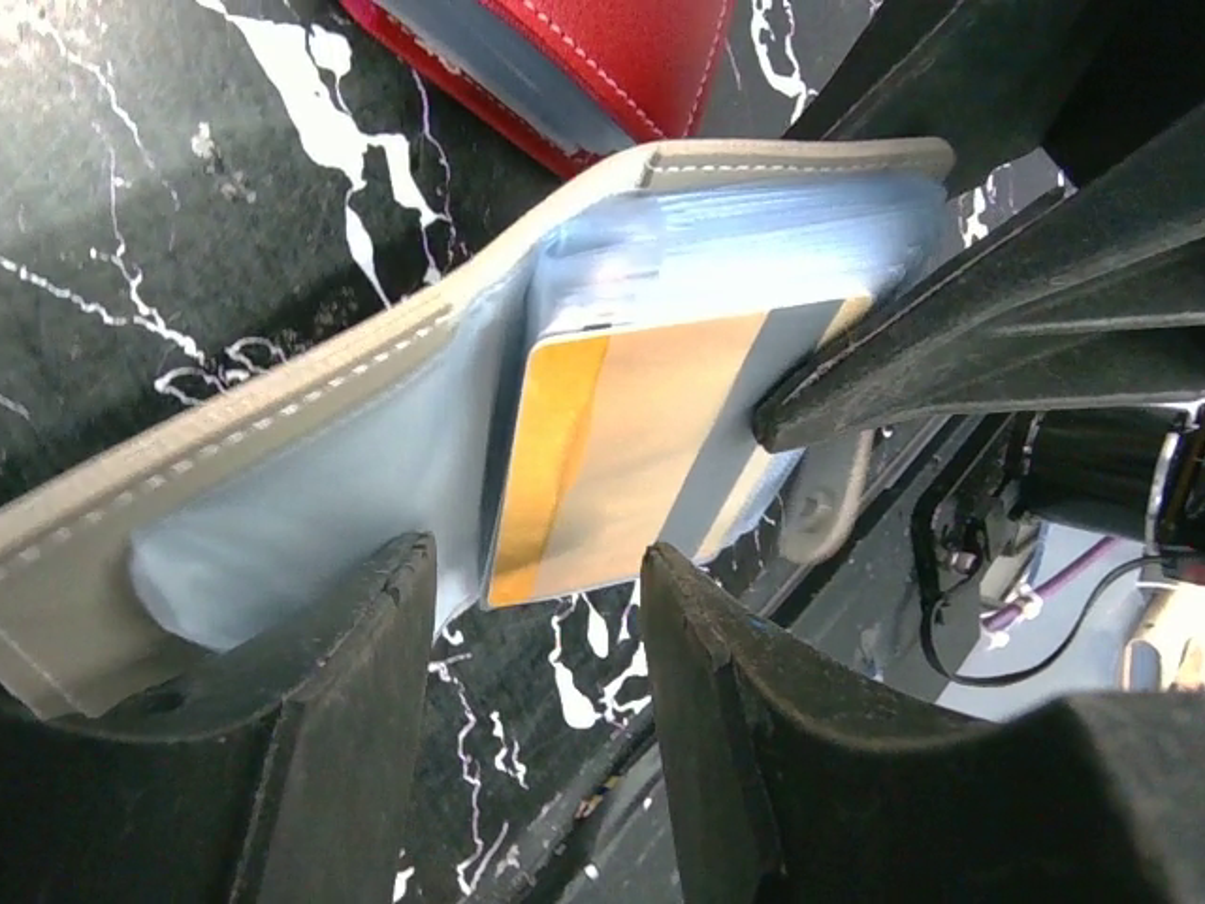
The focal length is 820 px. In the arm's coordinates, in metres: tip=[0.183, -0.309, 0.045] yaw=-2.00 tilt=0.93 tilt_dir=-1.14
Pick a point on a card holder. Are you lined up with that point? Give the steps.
Card holder: pixel (181, 541)
Where the gripper would land, going straight down: (529, 555)
Offset right in the image ~ -0.060 m
Offset up in the image ~ 0.016 m
Image right, in the arm's axes = (cos(yaw), sin(yaw)) = (cos(-2.00), sin(-2.00)) = (-0.416, -0.909)
Image up, in the arm's axes = (-sin(yaw), cos(yaw)) = (0.909, -0.416)
Move = offset right * image right + offset up * image up = -0.060 * (-0.416, -0.909) + 0.016 * (0.909, -0.416) = (0.040, 0.048) m
New position = tip + move = (0.183, -0.309) + (0.040, 0.048) = (0.223, -0.261) m
Distance to move = sqrt(0.040**2 + 0.048**2) = 0.062 m
Lined up (within 0.02 m)? 0.062 >= 0.02, so no
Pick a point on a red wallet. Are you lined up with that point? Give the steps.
Red wallet: pixel (580, 74)
Where the gripper would land, going straight down: (529, 555)
Offset right in the image ~ 0.009 m
Offset up in the image ~ 0.083 m
Image right, in the arm's axes = (cos(yaw), sin(yaw)) = (cos(-2.00), sin(-2.00)) = (-0.416, -0.909)
Image up, in the arm's axes = (-sin(yaw), cos(yaw)) = (0.909, -0.416)
Move = offset right * image right + offset up * image up = 0.009 * (-0.416, -0.909) + 0.083 * (0.909, -0.416) = (0.072, -0.043) m
New position = tip + move = (0.183, -0.309) + (0.072, -0.043) = (0.255, -0.352) m
Distance to move = sqrt(0.072**2 + (-0.043)**2) = 0.084 m
Lined up (within 0.02 m)? 0.084 >= 0.02, so no
